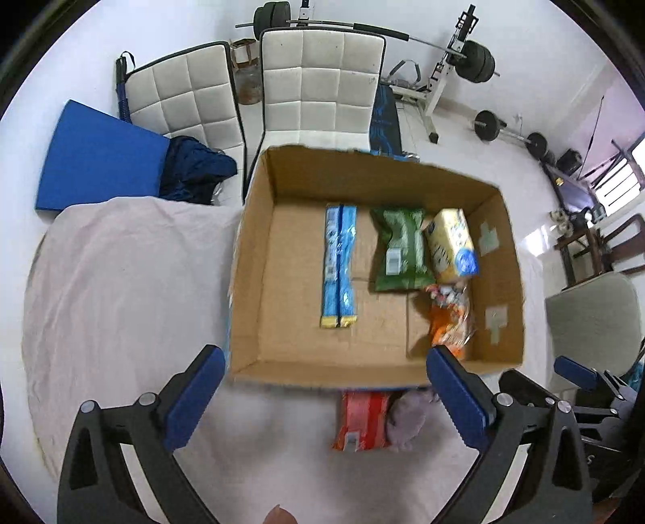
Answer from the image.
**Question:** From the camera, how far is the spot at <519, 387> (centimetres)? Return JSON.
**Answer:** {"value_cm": 10.9}

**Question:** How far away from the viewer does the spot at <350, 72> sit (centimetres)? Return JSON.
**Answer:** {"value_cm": 61.4}

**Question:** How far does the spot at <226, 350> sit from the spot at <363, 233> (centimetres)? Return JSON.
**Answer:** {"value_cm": 25.4}

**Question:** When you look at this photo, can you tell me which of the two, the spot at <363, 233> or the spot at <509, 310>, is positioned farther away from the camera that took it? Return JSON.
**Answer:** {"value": "spot at <363, 233>"}

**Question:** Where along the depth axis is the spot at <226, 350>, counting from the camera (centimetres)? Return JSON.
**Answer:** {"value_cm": 29.8}

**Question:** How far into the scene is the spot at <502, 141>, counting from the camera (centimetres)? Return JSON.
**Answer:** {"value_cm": 159.7}

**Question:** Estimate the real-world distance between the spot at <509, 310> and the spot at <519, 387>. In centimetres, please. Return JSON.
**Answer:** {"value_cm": 19.6}

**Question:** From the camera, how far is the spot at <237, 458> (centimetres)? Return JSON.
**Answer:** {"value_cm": 25.2}

